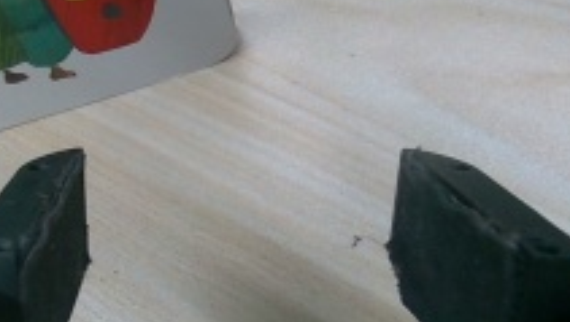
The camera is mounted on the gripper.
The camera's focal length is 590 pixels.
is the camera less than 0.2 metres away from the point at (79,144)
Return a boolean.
True
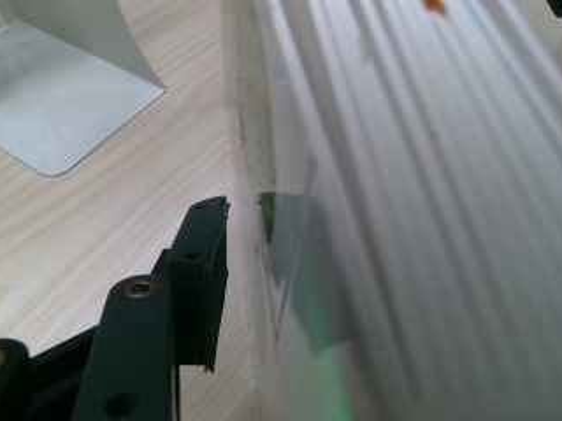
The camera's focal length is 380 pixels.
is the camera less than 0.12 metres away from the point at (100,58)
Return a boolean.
False
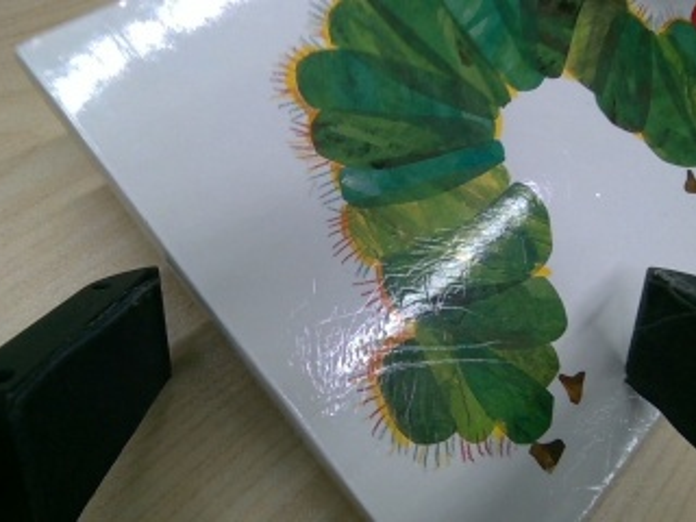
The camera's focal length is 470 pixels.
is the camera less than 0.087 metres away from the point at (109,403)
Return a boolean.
True
